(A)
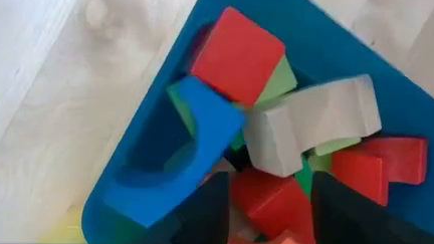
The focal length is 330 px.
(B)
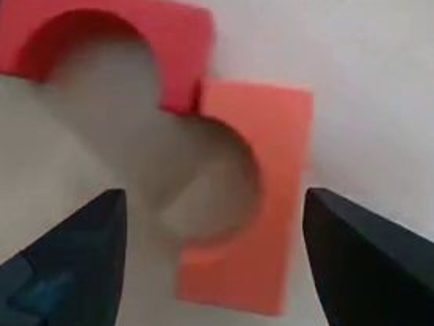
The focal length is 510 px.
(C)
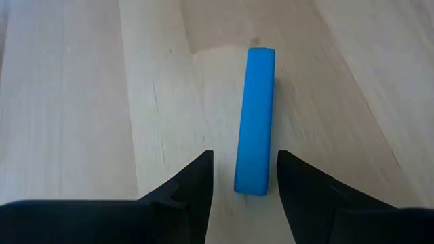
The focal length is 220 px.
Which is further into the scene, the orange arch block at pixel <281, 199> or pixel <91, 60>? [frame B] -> pixel <91, 60>
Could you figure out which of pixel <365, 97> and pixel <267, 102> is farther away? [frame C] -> pixel <365, 97>
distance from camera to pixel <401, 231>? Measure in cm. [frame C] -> 4 centimetres
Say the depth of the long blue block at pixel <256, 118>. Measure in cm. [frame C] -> 10 centimetres
